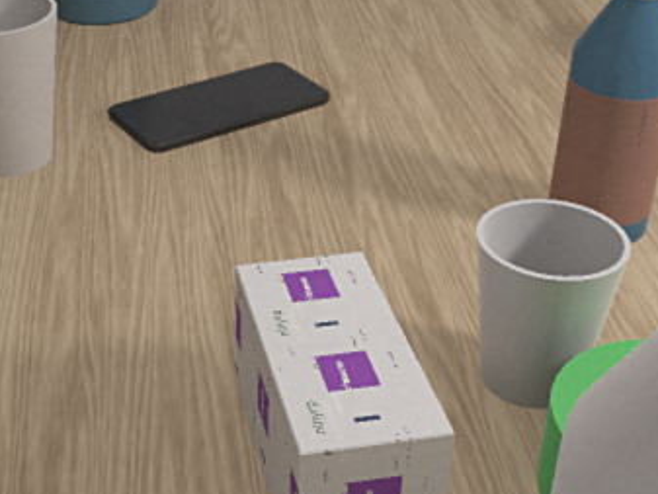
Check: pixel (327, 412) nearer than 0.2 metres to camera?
Nope.

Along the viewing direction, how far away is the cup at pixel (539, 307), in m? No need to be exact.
0.57 metres.

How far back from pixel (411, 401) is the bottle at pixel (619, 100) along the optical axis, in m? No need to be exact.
0.20 metres.

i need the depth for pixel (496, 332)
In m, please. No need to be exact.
0.60 metres.

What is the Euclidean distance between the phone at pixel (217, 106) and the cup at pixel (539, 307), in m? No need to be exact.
0.38 metres.

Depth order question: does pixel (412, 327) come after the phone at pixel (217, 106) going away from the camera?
Nope.

